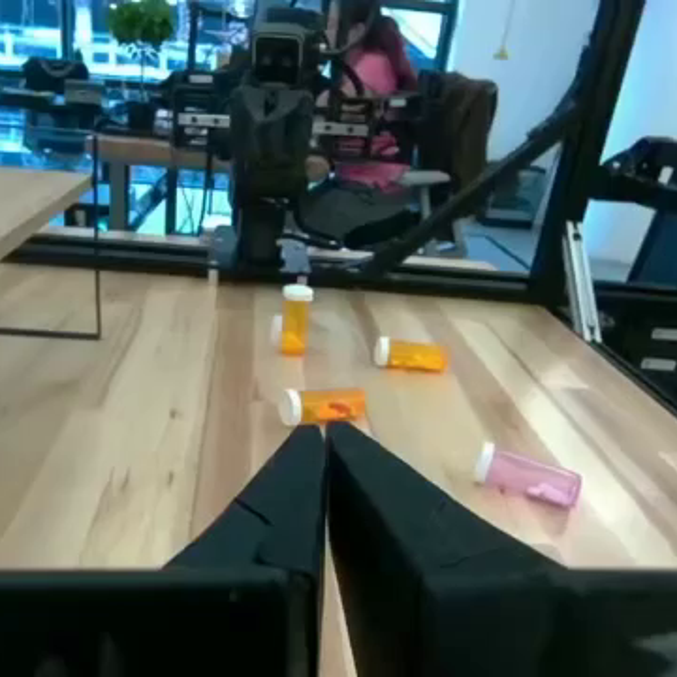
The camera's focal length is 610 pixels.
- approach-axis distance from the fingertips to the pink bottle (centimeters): 24.7
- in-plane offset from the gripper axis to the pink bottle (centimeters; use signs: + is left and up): (-17.3, -16.5)
